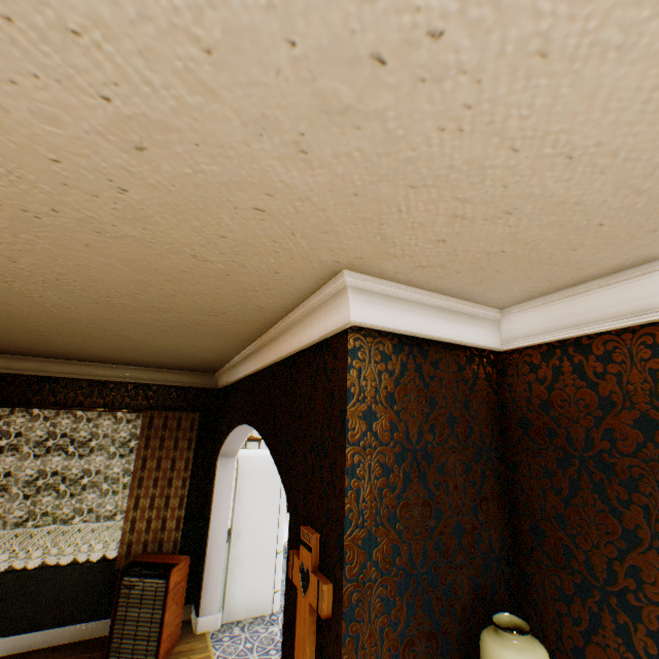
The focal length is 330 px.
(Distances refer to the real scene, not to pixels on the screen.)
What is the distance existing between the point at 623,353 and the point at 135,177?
2.03 metres

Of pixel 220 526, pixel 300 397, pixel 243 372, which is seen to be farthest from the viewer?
pixel 220 526

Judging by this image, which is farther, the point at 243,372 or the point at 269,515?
the point at 269,515

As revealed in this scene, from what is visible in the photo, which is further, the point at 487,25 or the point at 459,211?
the point at 459,211

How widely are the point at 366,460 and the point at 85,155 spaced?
150cm

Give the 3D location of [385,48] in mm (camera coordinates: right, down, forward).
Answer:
(105, -525, 617)

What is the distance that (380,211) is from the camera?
3.56ft

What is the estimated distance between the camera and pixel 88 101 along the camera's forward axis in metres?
0.74

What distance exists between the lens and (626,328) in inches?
58.2

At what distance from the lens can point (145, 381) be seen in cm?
471

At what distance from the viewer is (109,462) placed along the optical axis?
4430 millimetres

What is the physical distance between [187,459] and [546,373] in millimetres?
4572

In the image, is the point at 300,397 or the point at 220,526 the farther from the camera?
the point at 220,526

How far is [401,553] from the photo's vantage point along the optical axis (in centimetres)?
149

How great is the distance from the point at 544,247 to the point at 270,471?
4.74 metres

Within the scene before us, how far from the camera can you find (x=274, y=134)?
2.65 feet

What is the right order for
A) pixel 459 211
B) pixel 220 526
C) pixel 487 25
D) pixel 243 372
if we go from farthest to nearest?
pixel 220 526 > pixel 243 372 > pixel 459 211 > pixel 487 25

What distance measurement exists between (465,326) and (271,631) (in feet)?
15.3

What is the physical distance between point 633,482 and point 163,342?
3.35 meters

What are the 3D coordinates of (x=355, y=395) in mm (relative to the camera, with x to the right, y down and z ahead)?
(125, 317, 1574)

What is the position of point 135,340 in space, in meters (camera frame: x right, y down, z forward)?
(-1.80, 0.10, 3.05)

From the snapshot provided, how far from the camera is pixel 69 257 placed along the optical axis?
1488 mm

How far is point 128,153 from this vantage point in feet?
2.91
